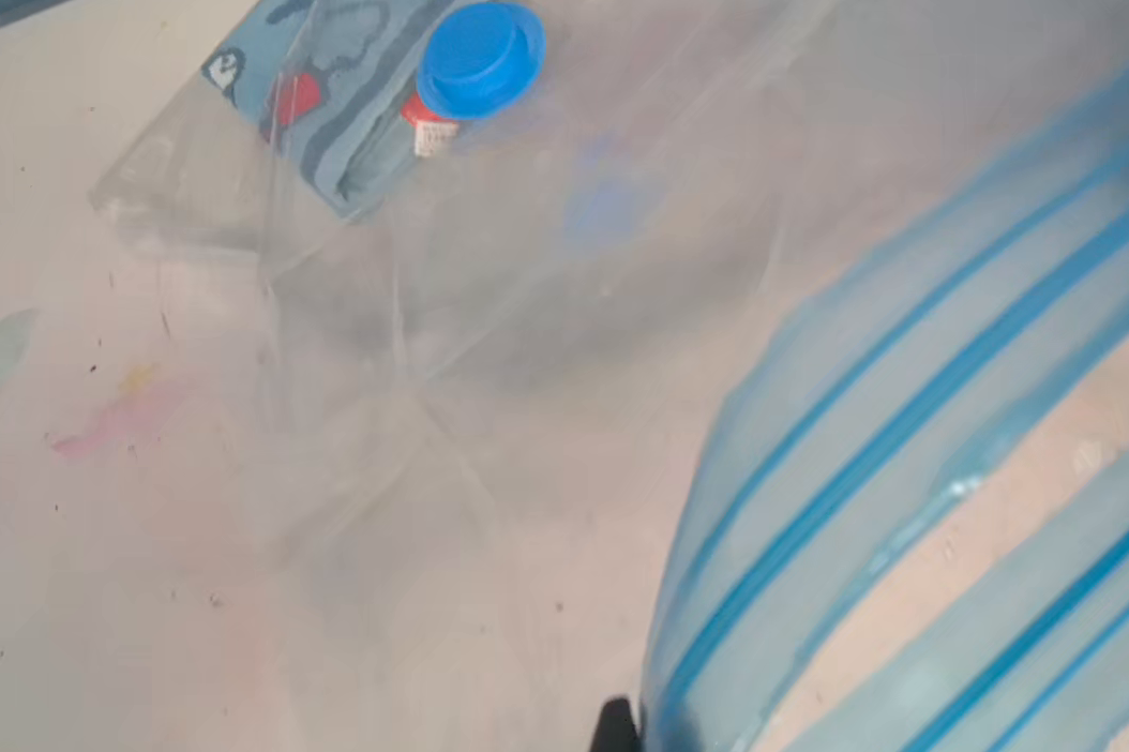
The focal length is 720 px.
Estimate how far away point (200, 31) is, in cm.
40.8
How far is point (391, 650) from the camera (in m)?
0.284
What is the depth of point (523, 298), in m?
0.320
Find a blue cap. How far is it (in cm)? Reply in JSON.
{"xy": [484, 58], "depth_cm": 34.1}
